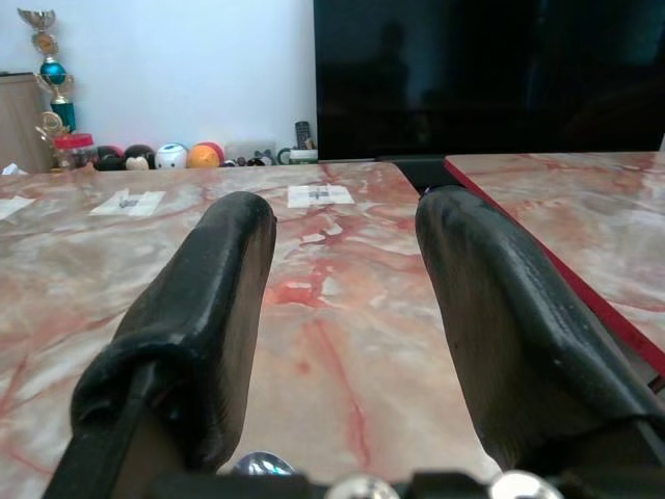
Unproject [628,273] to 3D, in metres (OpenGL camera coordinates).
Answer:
(0.277, -0.026, -0.390)

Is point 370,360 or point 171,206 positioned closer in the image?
point 370,360

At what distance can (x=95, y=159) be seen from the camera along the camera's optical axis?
120.8 centimetres

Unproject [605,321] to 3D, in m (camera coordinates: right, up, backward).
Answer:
(0.230, -0.064, -0.351)

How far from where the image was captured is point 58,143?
1111 millimetres

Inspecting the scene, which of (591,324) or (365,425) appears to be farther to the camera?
(365,425)

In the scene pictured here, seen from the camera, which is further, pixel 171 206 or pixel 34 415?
pixel 171 206

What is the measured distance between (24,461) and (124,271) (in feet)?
0.737

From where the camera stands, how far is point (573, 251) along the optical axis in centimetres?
43.5

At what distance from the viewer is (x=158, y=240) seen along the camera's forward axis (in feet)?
1.656

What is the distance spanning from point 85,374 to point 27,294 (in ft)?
1.383

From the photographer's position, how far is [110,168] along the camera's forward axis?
1.225 meters

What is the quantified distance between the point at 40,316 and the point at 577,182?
0.732m

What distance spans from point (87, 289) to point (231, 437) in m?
0.395

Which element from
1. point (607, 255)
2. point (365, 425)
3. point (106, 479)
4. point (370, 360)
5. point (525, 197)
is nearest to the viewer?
point (106, 479)

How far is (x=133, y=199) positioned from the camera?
65.6 centimetres

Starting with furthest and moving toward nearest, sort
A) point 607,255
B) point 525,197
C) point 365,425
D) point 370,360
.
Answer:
1. point 525,197
2. point 607,255
3. point 370,360
4. point 365,425

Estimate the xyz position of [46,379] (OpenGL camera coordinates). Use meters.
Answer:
(-0.198, -0.092, -0.289)

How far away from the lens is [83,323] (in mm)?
350

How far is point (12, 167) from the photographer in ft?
3.330

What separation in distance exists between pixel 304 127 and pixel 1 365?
1.133 meters

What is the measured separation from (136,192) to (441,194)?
2.285ft

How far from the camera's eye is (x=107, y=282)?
1.356 feet
